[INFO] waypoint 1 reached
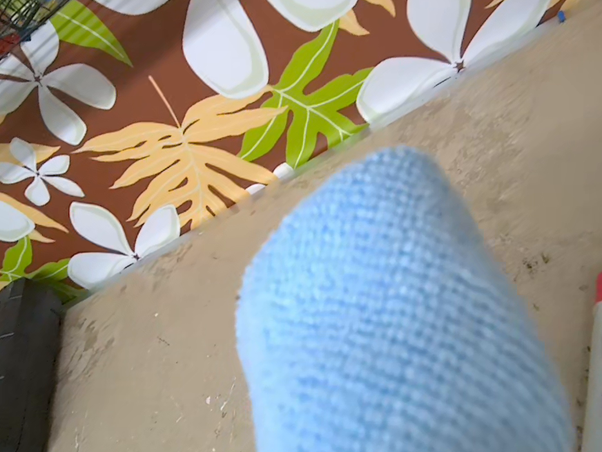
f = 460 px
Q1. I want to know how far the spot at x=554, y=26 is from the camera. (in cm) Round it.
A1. 45 cm

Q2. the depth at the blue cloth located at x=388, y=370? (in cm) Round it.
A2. 6 cm

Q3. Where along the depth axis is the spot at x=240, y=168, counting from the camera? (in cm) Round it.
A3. 60 cm

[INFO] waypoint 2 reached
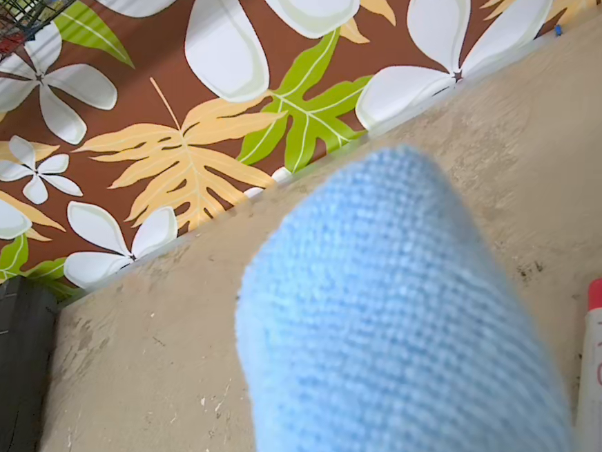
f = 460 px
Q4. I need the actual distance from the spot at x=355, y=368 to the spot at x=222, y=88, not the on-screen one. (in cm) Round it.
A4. 51 cm

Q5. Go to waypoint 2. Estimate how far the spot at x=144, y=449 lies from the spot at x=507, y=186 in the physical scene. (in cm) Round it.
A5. 40 cm

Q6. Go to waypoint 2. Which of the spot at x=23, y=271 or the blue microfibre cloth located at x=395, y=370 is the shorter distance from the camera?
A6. the blue microfibre cloth located at x=395, y=370

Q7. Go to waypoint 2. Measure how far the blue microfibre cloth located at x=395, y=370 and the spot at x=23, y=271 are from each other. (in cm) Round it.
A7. 79 cm

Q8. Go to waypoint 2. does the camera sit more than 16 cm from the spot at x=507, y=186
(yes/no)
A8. yes

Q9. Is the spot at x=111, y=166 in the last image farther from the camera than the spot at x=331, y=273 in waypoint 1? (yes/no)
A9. yes

